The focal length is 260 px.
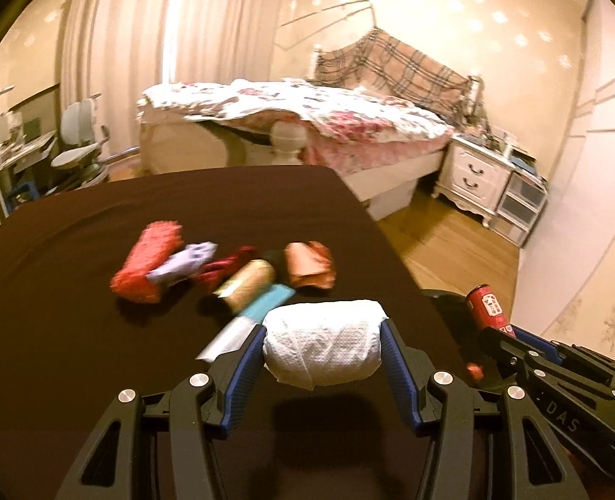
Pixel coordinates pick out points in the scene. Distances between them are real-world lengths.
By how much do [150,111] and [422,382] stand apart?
1.92m

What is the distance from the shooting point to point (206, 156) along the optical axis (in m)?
0.95

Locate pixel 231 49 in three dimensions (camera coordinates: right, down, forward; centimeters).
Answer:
(-89.4, -229.8, 222.2)

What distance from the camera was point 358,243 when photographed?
28.2cm

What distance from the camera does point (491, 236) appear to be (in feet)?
5.17

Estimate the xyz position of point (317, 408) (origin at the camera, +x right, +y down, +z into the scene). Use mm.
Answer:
(5, 99, 142)

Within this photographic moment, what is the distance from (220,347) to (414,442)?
142 mm

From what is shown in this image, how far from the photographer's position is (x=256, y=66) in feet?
8.53

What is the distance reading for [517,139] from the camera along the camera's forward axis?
149.7 cm

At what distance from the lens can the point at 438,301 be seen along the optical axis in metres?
0.41

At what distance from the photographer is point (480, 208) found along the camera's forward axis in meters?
1.65

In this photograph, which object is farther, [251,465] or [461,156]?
[461,156]

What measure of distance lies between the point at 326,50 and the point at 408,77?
1.17 m

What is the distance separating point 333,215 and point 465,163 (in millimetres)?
1815

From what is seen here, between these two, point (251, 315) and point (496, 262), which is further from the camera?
point (496, 262)

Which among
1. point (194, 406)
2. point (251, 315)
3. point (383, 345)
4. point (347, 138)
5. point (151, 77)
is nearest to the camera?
point (194, 406)

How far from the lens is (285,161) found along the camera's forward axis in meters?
0.66

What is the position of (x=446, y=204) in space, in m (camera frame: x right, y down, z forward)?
(1.113, -0.384, 1.864)

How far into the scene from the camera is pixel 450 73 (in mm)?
1603

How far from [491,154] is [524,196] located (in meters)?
0.40

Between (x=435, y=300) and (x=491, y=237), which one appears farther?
(x=491, y=237)

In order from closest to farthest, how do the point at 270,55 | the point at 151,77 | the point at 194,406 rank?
the point at 194,406, the point at 151,77, the point at 270,55

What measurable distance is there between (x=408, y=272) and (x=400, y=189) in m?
1.34
